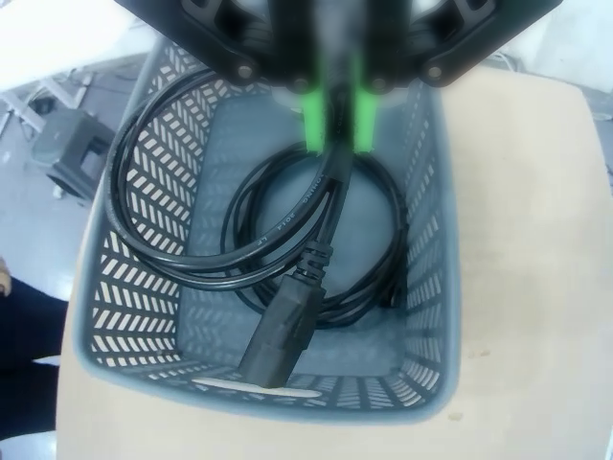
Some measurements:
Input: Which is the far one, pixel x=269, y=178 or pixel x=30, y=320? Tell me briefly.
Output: Looks like pixel x=30, y=320.
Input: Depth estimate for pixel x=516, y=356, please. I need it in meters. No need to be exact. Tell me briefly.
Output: That's 0.25 m.
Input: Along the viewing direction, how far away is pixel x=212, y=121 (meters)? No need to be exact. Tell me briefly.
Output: Roughly 0.37 m.
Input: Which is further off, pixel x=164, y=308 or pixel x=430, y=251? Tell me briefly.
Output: Pixel x=164, y=308, I'd say.
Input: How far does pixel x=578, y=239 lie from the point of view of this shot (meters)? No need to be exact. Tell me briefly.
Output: 0.27 m.
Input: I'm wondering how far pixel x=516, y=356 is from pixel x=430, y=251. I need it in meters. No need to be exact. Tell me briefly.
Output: approx 0.15 m
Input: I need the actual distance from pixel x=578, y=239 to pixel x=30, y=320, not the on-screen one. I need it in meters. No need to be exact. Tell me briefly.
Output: Close to 0.92 m.
